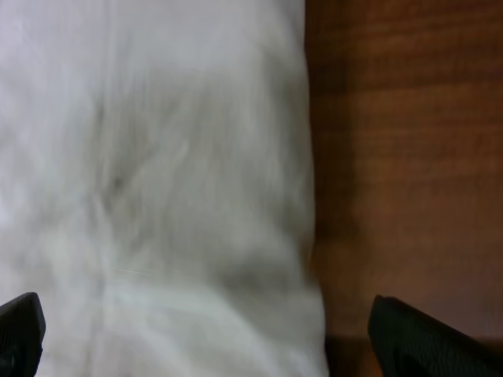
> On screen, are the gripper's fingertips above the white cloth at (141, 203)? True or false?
false
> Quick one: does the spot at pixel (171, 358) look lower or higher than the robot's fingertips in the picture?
lower
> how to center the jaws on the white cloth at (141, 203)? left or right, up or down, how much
left 30 mm; up 7 mm
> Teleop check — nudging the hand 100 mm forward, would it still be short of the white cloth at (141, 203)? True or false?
false
